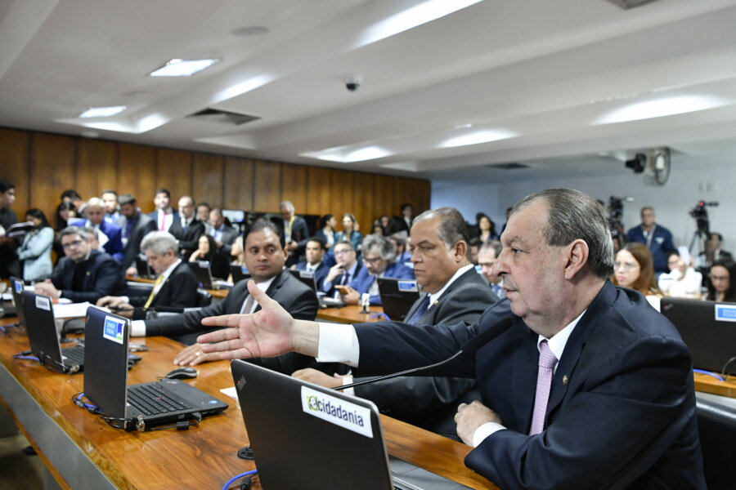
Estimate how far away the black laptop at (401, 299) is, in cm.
373.2
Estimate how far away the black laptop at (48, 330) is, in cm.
215.0
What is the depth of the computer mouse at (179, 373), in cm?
198.5
